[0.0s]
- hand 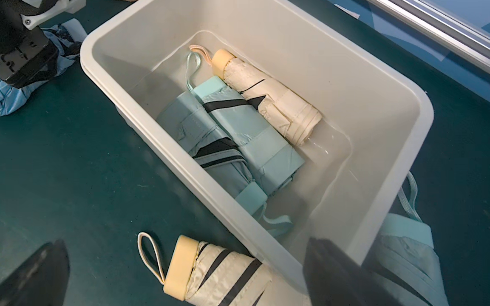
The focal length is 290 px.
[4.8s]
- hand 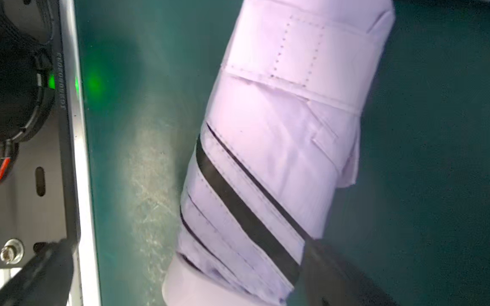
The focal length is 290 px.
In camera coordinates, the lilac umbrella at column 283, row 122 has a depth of 0.121 m.
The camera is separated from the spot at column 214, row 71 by 0.157 m.
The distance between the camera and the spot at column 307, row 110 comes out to 0.122 m.
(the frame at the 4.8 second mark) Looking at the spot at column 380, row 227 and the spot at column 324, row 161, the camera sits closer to the spot at column 324, row 161.
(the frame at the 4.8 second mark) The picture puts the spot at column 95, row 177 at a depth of 0.159 m.
